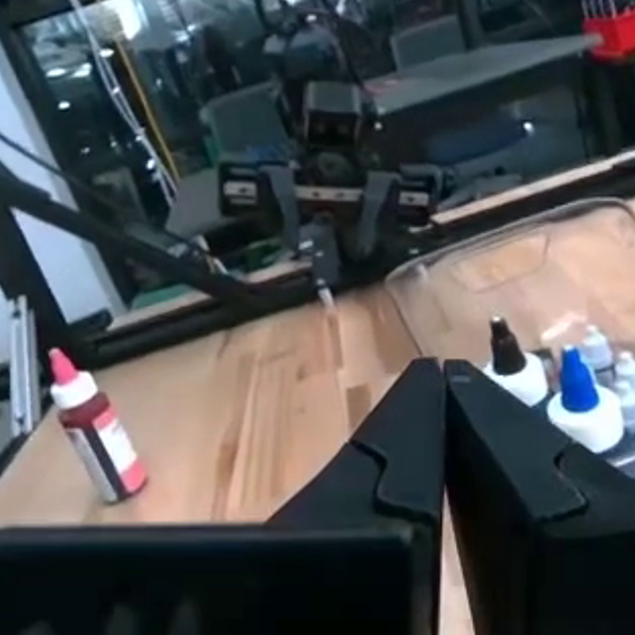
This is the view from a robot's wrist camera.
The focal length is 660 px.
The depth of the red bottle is 45.5 centimeters.
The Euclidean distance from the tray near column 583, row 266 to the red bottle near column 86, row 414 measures 44.0 centimeters.
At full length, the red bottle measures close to 11.9 centimeters.
